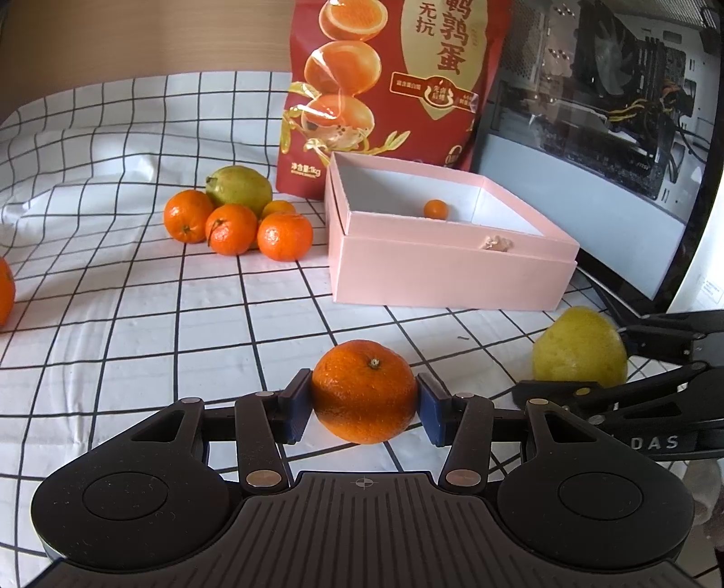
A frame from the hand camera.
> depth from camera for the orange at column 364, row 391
123 millimetres.
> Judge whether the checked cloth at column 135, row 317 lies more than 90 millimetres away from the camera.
Yes.
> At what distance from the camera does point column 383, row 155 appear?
373 millimetres.
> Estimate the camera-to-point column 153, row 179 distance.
313 millimetres.
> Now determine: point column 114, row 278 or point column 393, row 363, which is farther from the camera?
Point column 114, row 278.
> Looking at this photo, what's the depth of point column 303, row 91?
343 millimetres.
